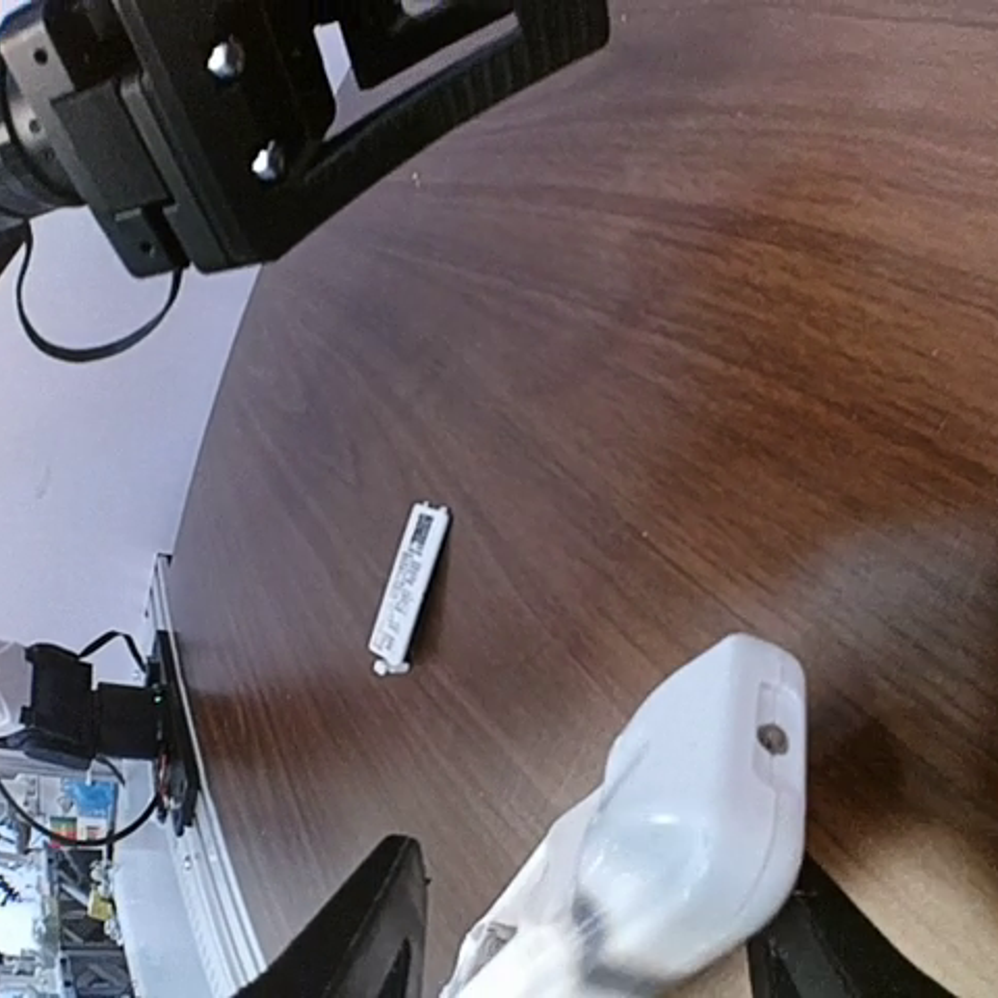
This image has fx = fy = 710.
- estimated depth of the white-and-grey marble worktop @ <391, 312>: white-and-grey marble worktop not visible
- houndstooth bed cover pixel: not in the image
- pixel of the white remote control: <699, 822>
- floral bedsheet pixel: can't see any floral bedsheet
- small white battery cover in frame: yes
